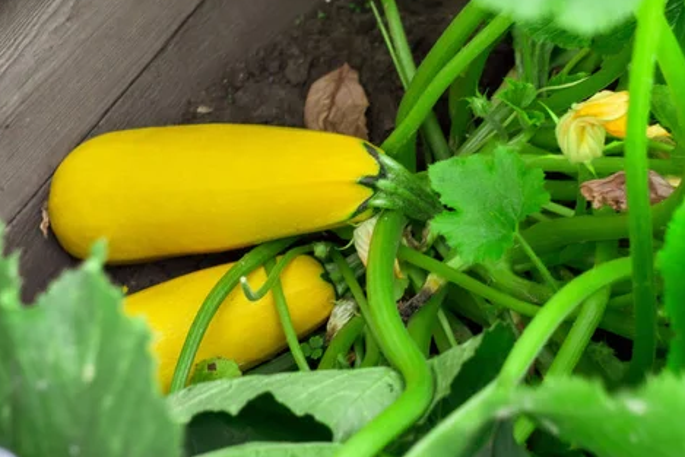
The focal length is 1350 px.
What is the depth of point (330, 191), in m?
0.809
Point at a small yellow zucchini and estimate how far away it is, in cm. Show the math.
Position in the image: (206, 189)
Endpoints: (48, 203), (381, 171)
Apparent size = sqrt((381 - 48)^2 + (203 - 171)^2) = 335 px
True size: about 20.6 cm
Depth = focal length * true size / apparent size = 1350 * 20.6 / 335 = 83.0 cm
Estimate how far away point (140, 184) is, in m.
0.829
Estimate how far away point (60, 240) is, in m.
0.869
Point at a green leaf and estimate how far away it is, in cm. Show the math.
Position in the image: (346, 387)
Endpoints: (171, 411), (504, 355)
Apparent size = sqrt((504 - 171)^2 + (411 - 355)^2) = 338 px
True size: about 16.7 cm
Depth = focal length * true size / apparent size = 1350 * 16.7 / 338 = 66.7 cm
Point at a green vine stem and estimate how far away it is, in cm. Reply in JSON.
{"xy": [640, 180], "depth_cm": 60.8}
